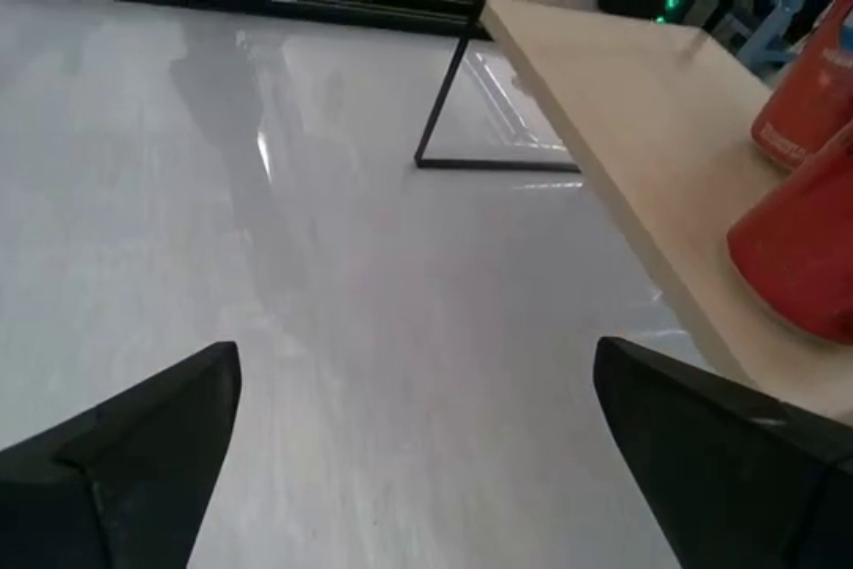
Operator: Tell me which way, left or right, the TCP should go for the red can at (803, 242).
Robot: Right
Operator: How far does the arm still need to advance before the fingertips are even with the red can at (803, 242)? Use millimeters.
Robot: Approx. 86 mm
